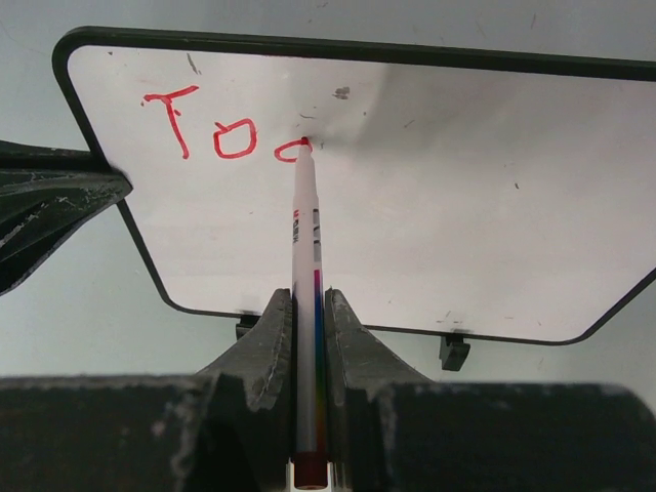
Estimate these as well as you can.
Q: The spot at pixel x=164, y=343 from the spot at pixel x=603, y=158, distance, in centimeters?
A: Roughly 31.4 cm
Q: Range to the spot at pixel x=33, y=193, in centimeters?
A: Roughly 18.9 cm
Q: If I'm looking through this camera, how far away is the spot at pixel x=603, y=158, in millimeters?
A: Roughly 188 mm
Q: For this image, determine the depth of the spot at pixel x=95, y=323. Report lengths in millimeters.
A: Roughly 346 mm
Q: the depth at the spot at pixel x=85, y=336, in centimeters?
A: Roughly 34.6 cm
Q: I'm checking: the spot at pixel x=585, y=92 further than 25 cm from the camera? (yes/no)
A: No
